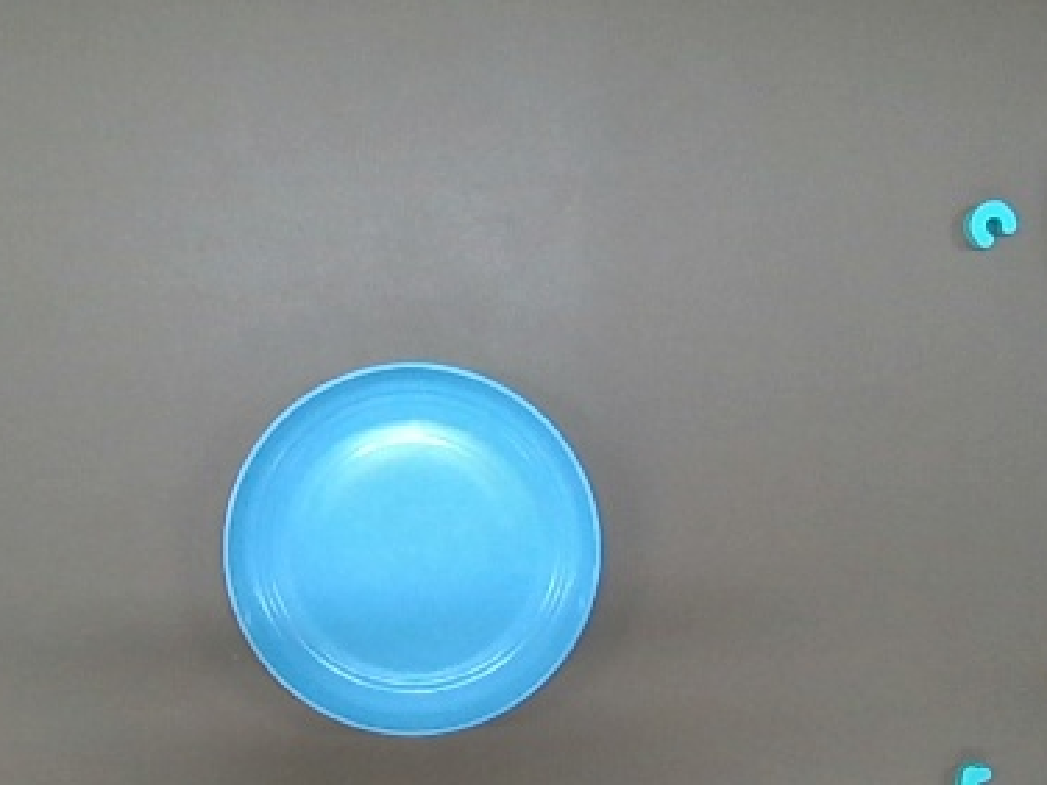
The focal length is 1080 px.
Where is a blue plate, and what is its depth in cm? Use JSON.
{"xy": [410, 533], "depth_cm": 58.5}
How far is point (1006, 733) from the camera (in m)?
0.60
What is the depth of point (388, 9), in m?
0.56
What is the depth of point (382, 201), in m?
0.57
